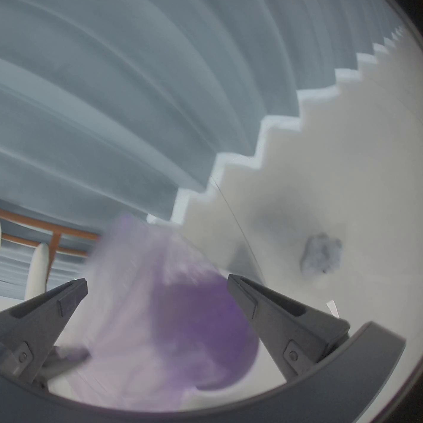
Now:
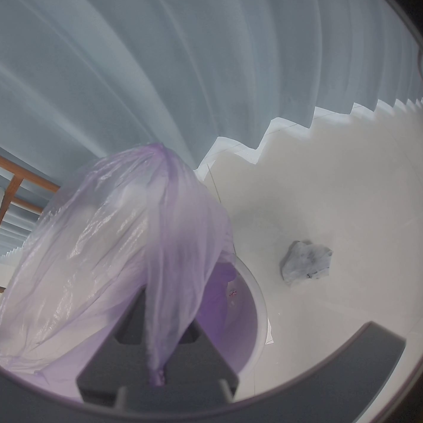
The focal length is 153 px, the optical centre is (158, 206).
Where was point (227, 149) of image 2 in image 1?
[229, 161]
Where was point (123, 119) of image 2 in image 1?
[130, 168]
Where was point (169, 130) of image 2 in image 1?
[169, 168]
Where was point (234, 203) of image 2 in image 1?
[246, 213]
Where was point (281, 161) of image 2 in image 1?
[282, 159]
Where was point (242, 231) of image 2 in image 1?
[258, 238]
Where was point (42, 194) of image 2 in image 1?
[81, 240]
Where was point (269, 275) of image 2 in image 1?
[290, 274]
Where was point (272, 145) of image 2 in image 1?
[270, 145]
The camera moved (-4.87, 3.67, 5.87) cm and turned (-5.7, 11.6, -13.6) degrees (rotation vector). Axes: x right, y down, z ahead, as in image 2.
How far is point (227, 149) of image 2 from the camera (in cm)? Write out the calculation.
In image 1: (229, 161)
Lens distortion: too large to triangulate
Estimated depth ≈ 47.7 cm
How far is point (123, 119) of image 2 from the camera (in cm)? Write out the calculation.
In image 1: (130, 168)
Lens distortion: too large to triangulate
Estimated depth ≈ 35.9 cm
